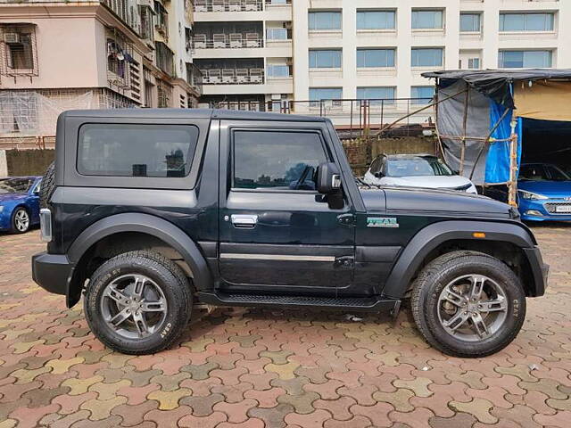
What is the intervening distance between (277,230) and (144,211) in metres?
1.08

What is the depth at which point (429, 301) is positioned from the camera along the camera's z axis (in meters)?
3.48

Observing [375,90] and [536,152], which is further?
[375,90]

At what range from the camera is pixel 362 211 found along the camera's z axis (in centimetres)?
351

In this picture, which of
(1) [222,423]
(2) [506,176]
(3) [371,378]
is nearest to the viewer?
(1) [222,423]

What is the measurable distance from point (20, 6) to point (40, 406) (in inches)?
756

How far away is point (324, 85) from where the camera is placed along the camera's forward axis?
38031 millimetres

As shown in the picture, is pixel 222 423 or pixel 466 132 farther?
pixel 466 132

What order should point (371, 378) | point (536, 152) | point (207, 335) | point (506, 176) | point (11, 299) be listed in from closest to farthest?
1. point (371, 378)
2. point (207, 335)
3. point (11, 299)
4. point (506, 176)
5. point (536, 152)

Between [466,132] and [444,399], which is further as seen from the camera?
[466,132]

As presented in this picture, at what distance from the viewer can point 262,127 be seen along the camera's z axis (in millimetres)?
3633

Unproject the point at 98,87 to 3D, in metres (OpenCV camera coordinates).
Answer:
(-7.50, -5.06, 17.95)

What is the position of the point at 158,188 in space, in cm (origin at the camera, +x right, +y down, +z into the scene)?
(-102, -20, 359)

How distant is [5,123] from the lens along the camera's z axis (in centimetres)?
1809

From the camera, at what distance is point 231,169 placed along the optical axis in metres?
3.60

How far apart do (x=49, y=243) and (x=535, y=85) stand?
10233 millimetres

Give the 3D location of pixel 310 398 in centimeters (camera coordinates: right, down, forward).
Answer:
(17, 123, 299)

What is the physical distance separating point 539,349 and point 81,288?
3880 mm

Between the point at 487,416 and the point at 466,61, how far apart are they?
1620 inches

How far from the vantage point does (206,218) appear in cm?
353

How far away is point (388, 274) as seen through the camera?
3543 mm

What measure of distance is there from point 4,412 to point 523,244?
12.6ft

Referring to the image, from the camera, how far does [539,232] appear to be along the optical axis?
30.9 ft
